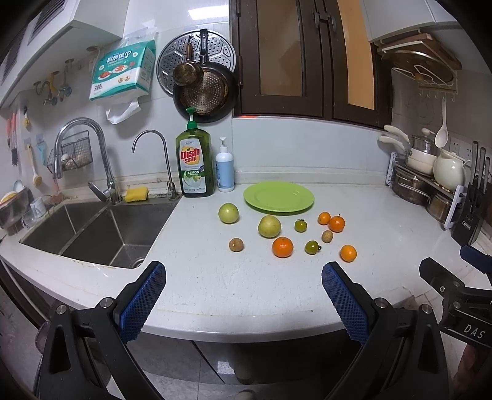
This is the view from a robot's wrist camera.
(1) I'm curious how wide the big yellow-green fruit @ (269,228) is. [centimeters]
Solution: Somewhere near 4.9 cm.
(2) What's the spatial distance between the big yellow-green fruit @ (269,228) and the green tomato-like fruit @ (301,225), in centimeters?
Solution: I get 8.5 cm.
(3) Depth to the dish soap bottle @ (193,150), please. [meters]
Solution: The depth is 0.547 m.
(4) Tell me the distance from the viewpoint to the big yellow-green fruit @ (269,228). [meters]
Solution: Approximately 0.400 m.
